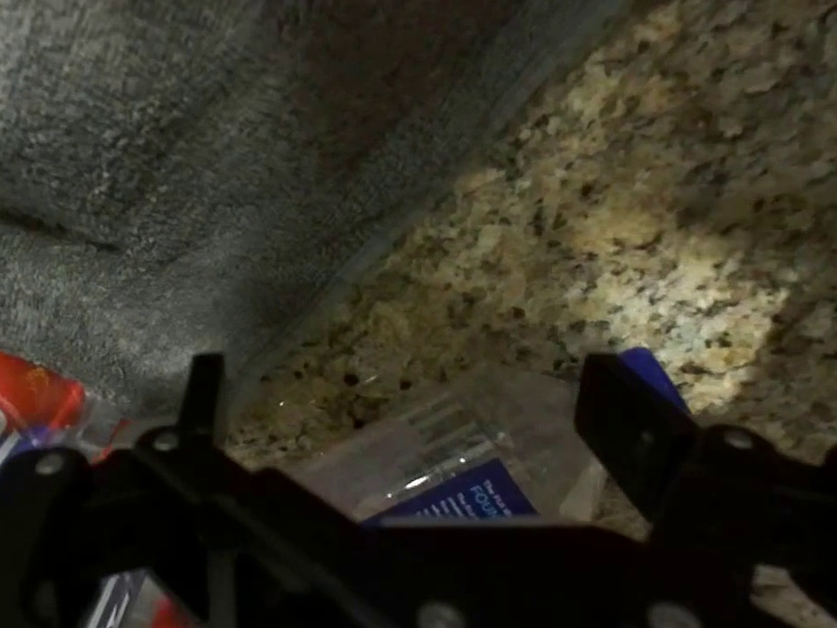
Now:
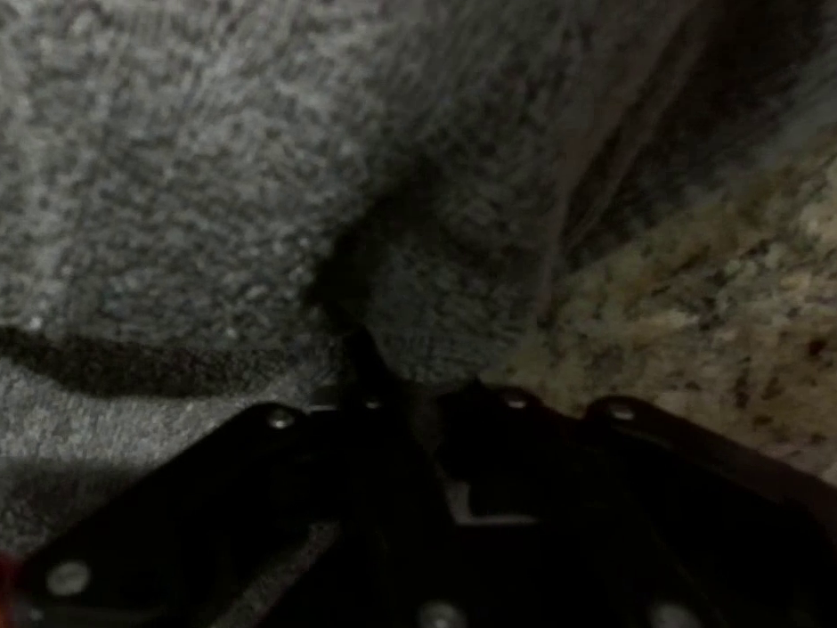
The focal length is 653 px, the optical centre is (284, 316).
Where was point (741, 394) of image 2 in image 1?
[537, 226]
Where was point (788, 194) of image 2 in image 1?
[560, 81]
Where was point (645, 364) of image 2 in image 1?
[471, 206]
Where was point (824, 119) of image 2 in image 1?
[571, 28]
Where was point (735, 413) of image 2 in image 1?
[535, 239]
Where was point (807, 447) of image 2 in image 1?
[585, 262]
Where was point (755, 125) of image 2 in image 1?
[519, 34]
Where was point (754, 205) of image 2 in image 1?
[537, 89]
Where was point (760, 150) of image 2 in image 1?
[531, 51]
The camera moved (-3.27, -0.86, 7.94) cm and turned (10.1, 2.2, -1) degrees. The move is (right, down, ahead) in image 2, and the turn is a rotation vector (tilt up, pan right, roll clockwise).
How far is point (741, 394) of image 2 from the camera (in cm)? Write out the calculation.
In image 1: (537, 226)
Lens distortion: small
Without the rotation = (537, 226) rotated by (-10.1, -2.2, 1) degrees = (507, 346)
Shift in x = 507 - 741 = -234 px
Pixels from centre = 507 - 284 = 223 px
Depth = (focal length * move right - pixels from centre * move ahead) / shift = (653 * (-3.27) - 223 * 7.94) / (-234) = (-2135.31 - 1770.62) / (-234) = -3905.93 / (-234) = 16.7 cm
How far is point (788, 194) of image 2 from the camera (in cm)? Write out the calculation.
In image 1: (560, 81)
Lens distortion: small
Without the rotation = (560, 81) rotated by (-10.1, -2.2, 1) degrees = (522, 211)
Shift in x = 522 - 788 = -266 px
Pixels from centre = 522 - 284 = 238 px
Depth = (focal length * move right - pixels from centre * move ahead) / shift = (653 * (-3.27) - 238 * 7.94) / (-266) = (-2135.31 - 1889.72) / (-266) = -4025.03 / (-266) = 15.1 cm
